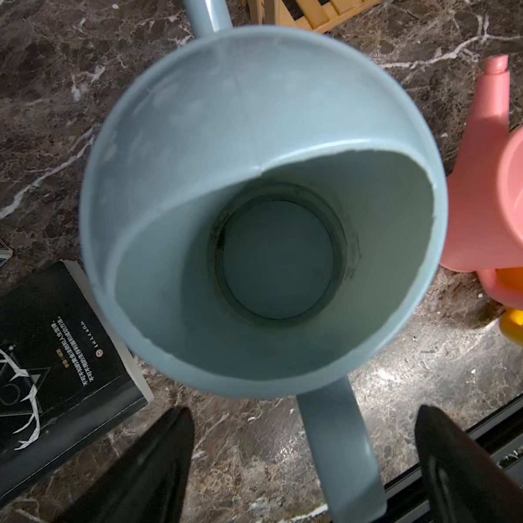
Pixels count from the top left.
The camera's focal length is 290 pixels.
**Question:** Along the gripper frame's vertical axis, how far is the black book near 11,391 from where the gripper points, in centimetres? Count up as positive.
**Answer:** -12.6

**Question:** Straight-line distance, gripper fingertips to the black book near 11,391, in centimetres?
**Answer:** 30.3

